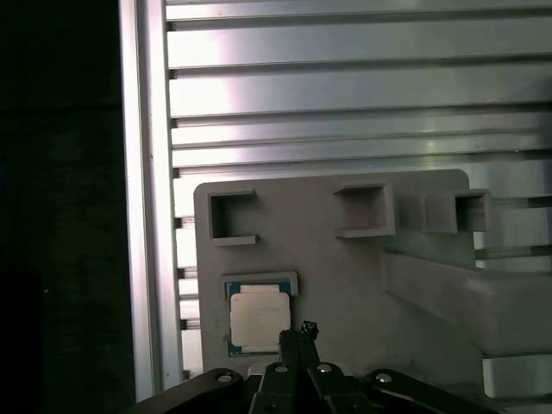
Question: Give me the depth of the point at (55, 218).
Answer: approximately 43.1 inches

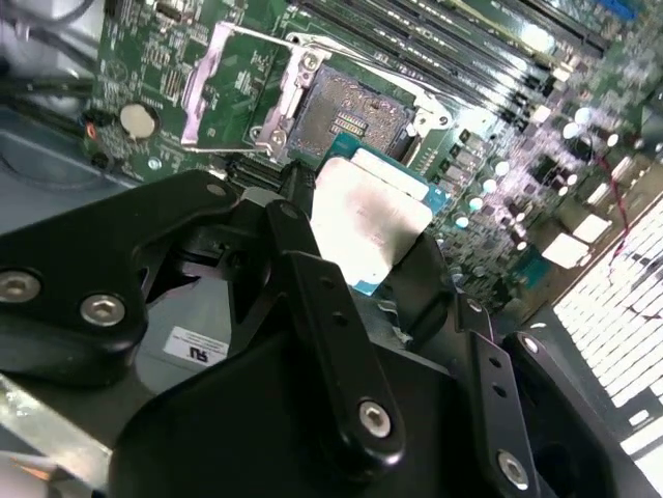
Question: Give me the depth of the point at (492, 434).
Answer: approximately 2.9 inches

